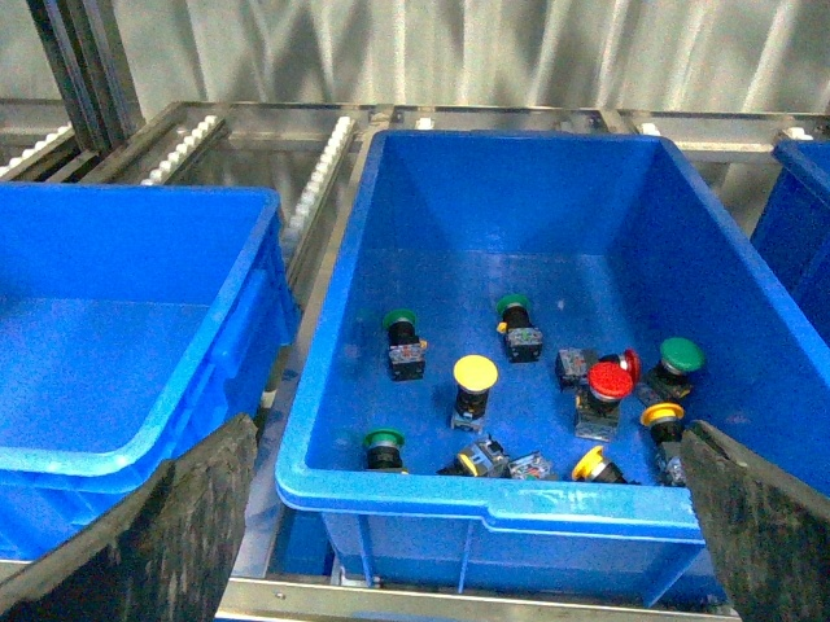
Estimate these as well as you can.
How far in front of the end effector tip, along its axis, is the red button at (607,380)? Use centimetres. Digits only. 29.0
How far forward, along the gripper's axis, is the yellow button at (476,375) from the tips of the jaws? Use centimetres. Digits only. 29.8
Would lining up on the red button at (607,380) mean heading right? yes
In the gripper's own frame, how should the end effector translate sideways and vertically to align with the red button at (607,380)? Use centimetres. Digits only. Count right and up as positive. (+16.2, -20.8)
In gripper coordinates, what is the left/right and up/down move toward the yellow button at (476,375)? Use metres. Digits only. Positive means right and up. (+0.047, -0.208)
